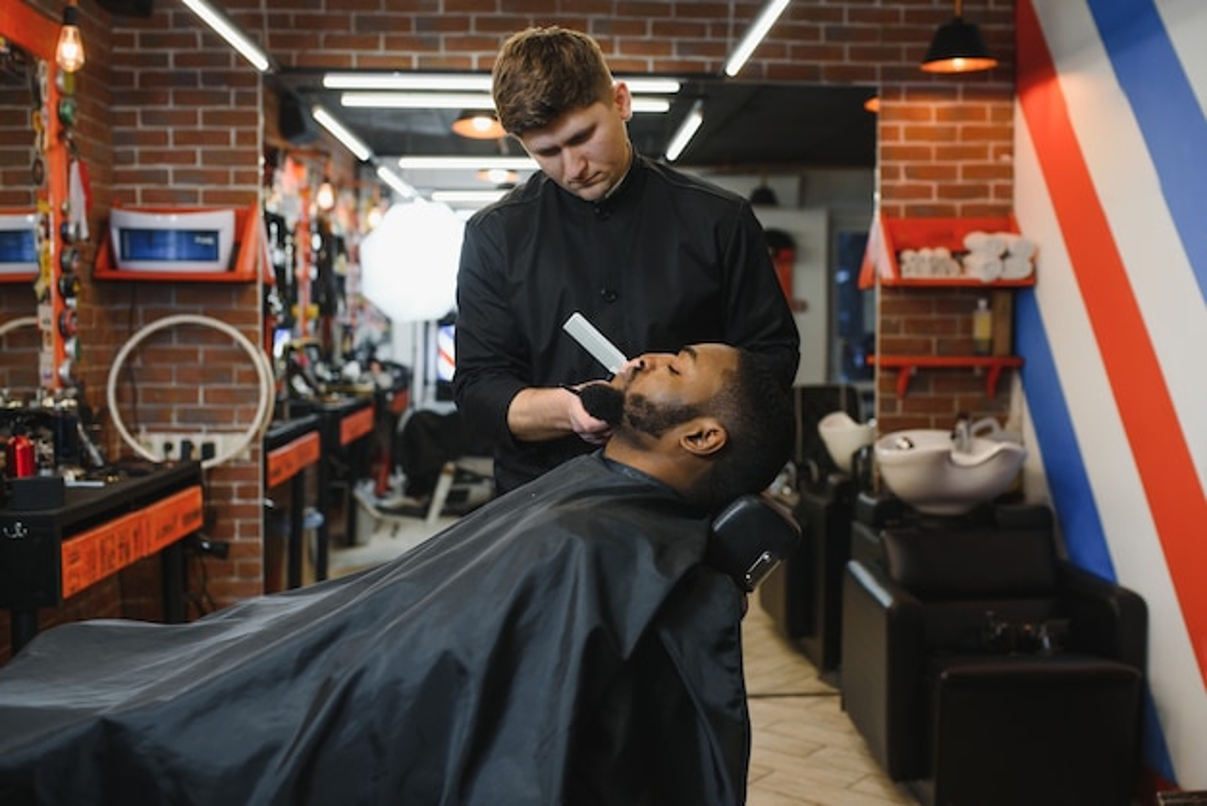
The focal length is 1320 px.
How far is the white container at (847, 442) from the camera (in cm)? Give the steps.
Opposite edges: (874, 423), (838, 468)
Actual size ~ 19.8 cm
Size in the image = sqrt((874 - 838)**2 + (468 - 423)**2) = 58 px
Depth = focal length * actual size / size in the image = 1320 * 19.8 / 58 = 450.6 cm
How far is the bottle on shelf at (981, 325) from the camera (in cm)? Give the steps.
Opposite edges: (982, 296), (982, 354)
Actual size ~ 18.6 cm
Size in the image = 354 - 296 = 58 px
Depth = focal length * actual size / size in the image = 1320 * 18.6 / 58 = 423.3 cm
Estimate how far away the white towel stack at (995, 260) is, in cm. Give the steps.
Opposite edges: (963, 257), (1034, 257)
Actual size ~ 22.3 cm
Size in the image = 1034 - 963 = 71 px
Depth = focal length * actual size / size in the image = 1320 * 22.3 / 71 = 414.6 cm
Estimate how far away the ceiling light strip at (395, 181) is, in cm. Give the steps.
Opposite edges: (377, 166), (417, 198)
Actual size ~ 30.0 cm
Size in the image = sqrt((417 - 377)**2 + (198 - 166)**2) = 51 px
Depth = focal length * actual size / size in the image = 1320 * 30.0 / 51 = 776.5 cm
